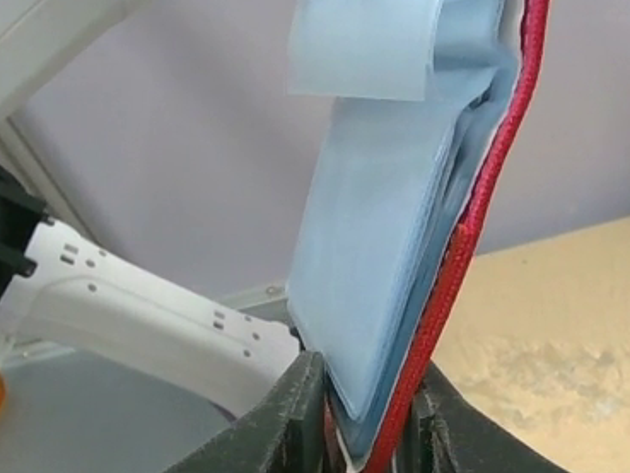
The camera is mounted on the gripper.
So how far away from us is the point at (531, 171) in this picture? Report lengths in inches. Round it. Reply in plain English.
In this image, the depth of the point at (531, 171) is roughly 28 inches.
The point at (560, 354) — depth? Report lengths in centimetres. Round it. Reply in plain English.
Seen from the camera, the point at (560, 354) lies at a depth of 59 centimetres.
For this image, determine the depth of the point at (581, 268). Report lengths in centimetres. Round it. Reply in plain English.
Looking through the camera, the point at (581, 268) is about 67 centimetres away.
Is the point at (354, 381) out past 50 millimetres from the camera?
yes
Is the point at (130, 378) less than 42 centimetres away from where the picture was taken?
no
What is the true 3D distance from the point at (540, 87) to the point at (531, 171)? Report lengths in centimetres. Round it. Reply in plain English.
Straight-line distance, the point at (540, 87) to the point at (531, 171): 9 centimetres.
